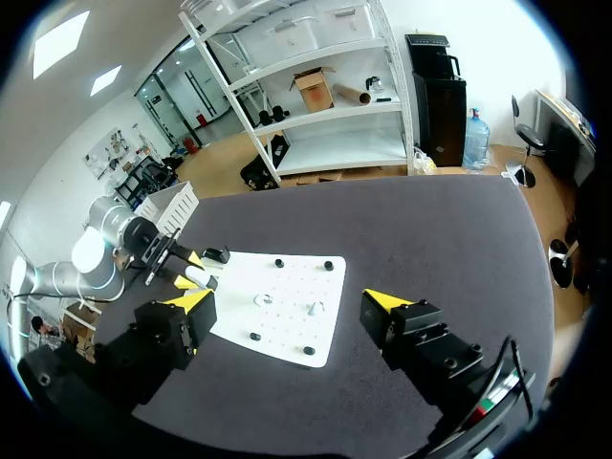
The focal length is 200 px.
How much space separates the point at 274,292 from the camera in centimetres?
29.1

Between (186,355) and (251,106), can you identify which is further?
(251,106)

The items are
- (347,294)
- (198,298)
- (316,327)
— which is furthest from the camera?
(347,294)

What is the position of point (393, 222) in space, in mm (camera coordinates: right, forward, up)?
(159, 298, 2)

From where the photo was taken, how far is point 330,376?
0.190 meters

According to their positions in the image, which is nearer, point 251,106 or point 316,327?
point 316,327

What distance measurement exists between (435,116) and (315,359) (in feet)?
5.077

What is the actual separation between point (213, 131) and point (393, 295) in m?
4.542

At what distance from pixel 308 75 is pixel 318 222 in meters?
1.126

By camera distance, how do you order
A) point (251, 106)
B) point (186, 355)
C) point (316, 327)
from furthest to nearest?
point (251, 106)
point (316, 327)
point (186, 355)

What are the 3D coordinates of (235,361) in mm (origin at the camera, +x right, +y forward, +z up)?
(-86, 239, -205)

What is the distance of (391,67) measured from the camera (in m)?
1.032

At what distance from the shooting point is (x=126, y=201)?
2829 mm

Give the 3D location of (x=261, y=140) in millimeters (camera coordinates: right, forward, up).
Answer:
(-408, 2360, 1040)

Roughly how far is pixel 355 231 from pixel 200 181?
2904mm

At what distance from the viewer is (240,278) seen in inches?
13.01

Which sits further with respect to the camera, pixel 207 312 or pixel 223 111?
pixel 223 111

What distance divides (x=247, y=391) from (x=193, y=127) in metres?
4.779

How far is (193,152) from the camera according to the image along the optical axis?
4077 millimetres

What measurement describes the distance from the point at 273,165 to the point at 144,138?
3743 mm

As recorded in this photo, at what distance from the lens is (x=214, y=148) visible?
353.0 centimetres

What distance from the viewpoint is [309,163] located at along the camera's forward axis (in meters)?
1.633

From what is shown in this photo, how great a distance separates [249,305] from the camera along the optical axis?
29.0cm
